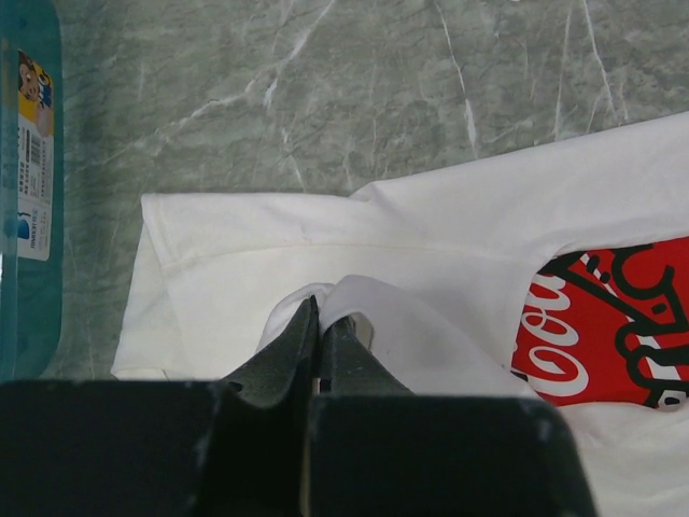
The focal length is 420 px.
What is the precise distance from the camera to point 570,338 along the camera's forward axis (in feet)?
0.922

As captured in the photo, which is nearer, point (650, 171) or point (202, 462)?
point (202, 462)

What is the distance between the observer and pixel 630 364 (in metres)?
0.279

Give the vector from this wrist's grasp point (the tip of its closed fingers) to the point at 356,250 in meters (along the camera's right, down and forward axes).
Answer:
(0.015, -0.025, 0.131)

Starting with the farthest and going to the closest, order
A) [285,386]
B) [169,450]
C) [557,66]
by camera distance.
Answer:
[557,66]
[285,386]
[169,450]

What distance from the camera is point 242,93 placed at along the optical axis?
0.988ft

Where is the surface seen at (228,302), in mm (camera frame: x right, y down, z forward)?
(-77, 27, 283)

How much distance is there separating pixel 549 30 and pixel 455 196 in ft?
0.458

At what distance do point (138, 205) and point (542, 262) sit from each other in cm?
27.9

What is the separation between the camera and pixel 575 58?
11.58 inches

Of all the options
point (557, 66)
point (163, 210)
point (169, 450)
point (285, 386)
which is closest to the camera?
point (169, 450)

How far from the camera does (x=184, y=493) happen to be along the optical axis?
0.031m

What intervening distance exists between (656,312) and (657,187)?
0.085 meters

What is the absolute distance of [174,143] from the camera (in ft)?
0.988

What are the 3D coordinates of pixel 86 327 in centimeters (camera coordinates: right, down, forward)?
(-18.2, 4.7, 29.7)

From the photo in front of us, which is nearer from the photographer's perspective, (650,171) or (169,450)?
(169,450)

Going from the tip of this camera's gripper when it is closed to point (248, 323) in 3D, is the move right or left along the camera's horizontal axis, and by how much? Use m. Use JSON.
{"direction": "left", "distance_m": 0.058}

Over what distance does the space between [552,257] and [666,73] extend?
0.508 ft

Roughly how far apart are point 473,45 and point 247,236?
0.208 meters

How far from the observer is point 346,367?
88 mm

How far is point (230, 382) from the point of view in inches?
3.03

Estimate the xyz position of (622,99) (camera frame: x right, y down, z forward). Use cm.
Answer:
(19.6, -11.3, 29.1)

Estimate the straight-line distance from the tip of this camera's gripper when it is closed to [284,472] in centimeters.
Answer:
9.0

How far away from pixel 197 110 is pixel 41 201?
117 mm

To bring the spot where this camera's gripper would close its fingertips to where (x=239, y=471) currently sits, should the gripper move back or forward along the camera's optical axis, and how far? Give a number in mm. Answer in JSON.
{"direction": "back", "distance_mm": 104}

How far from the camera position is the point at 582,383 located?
279 mm

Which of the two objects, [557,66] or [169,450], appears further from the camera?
[557,66]
